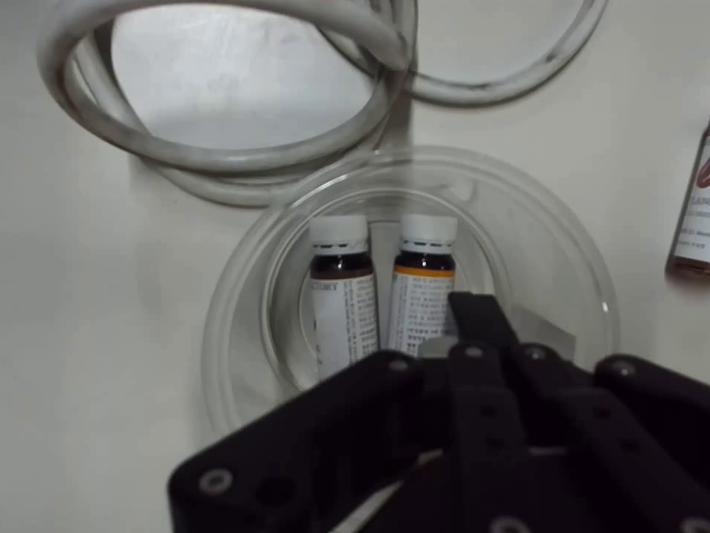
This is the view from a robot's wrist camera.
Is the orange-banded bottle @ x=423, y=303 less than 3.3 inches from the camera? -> No.
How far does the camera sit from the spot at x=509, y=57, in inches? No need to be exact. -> The picture puts the spot at x=509, y=57 at a depth of 8 inches.
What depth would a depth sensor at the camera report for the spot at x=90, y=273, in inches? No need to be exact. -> From the lens, the spot at x=90, y=273 is about 8 inches away.
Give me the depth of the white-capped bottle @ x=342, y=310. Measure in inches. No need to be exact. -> From where the picture was taken, the white-capped bottle @ x=342, y=310 is about 8 inches away.
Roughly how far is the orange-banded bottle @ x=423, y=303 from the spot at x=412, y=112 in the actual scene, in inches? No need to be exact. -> In the real scene, the orange-banded bottle @ x=423, y=303 and the spot at x=412, y=112 are separated by 3 inches, point to point.
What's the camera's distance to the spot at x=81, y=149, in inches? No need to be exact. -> The spot at x=81, y=149 is at a depth of 8 inches.
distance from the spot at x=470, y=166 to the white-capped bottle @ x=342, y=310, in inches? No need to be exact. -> The segment joining the spot at x=470, y=166 and the white-capped bottle @ x=342, y=310 has a length of 3 inches.
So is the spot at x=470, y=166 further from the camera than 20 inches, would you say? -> No.
